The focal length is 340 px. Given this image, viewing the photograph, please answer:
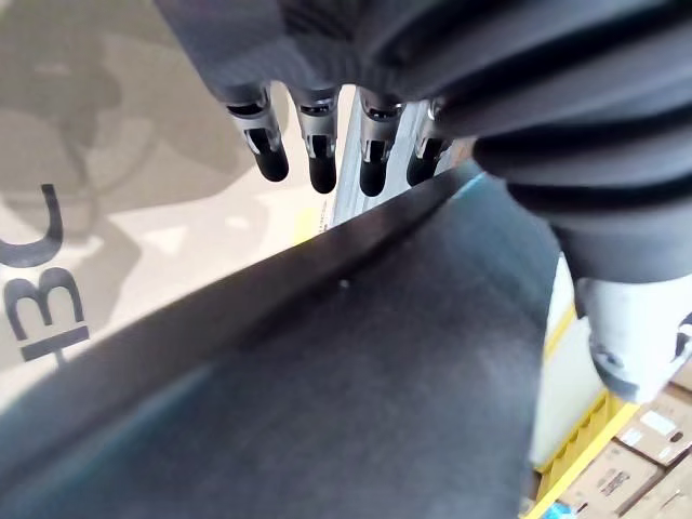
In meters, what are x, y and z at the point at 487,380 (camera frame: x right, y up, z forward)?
(0.035, -0.027, 0.087)

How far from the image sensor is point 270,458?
6.0 cm

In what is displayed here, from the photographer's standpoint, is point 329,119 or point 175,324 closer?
point 175,324

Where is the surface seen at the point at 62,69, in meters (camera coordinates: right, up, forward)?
(-0.163, 0.117, 0.185)

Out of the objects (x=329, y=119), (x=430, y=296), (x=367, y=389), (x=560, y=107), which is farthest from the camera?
(x=329, y=119)

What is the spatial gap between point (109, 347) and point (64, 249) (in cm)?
21.2

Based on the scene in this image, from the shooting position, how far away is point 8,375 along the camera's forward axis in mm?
235

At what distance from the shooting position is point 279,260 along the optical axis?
94mm

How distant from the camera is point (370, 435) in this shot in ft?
0.22

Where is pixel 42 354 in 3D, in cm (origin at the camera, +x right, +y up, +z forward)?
(-22.8, -5.6, 24.5)

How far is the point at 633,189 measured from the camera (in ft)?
0.18

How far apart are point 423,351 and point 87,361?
7.6 cm

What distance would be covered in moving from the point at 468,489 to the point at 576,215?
0.194ft

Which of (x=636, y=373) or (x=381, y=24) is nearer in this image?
(x=381, y=24)

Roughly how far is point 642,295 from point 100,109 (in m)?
0.28

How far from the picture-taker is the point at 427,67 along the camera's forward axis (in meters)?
0.06

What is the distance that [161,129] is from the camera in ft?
0.78

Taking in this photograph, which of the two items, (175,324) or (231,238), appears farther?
(231,238)

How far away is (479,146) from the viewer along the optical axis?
0.07 metres

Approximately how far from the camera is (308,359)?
0.247 feet

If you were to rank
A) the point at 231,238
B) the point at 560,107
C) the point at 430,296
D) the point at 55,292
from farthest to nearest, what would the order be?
the point at 231,238 → the point at 55,292 → the point at 430,296 → the point at 560,107

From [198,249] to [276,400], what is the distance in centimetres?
27.6
